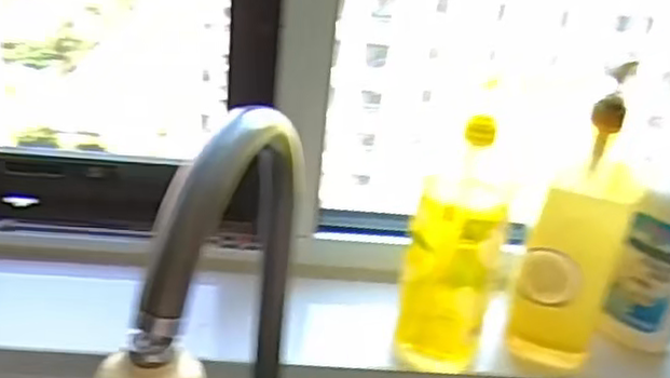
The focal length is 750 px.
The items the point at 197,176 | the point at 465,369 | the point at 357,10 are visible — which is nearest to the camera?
the point at 197,176

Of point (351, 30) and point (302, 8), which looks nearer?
point (302, 8)

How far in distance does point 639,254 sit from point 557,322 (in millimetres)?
104

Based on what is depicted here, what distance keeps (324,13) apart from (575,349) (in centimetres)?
41.1

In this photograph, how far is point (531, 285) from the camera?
702 mm

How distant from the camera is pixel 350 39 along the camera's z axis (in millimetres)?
921

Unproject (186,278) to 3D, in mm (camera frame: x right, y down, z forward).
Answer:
(-66, 40, 334)

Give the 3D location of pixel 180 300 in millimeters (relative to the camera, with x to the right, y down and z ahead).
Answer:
(-68, 49, 333)

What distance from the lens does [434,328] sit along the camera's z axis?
0.712 meters

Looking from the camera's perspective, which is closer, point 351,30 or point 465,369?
point 465,369

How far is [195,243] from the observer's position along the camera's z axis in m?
0.338

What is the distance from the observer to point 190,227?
0.339 metres

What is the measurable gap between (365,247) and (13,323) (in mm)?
389

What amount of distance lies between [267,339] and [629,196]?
349mm

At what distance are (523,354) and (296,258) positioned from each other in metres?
0.258

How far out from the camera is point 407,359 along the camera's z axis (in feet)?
2.385

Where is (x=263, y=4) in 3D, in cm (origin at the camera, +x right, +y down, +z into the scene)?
(-6.7, -17.4, 70.6)

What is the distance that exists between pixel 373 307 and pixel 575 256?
12.04 inches

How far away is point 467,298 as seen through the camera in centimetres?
66.3

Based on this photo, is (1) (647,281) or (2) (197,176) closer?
(2) (197,176)

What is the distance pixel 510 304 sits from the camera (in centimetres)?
75.5

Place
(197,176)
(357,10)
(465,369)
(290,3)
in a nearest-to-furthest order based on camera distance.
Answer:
(197,176), (290,3), (465,369), (357,10)

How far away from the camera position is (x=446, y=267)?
2.194 feet
